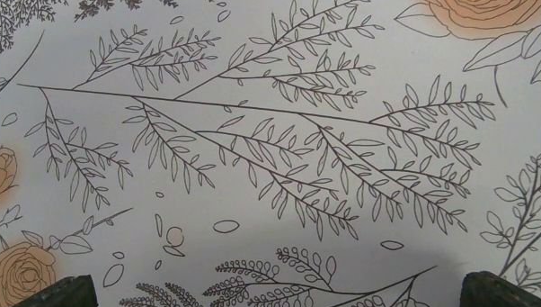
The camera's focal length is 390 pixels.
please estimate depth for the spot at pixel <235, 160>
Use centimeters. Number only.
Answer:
11.9
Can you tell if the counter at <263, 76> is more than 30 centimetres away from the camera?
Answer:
no
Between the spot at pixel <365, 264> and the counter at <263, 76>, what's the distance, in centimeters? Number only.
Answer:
6.3
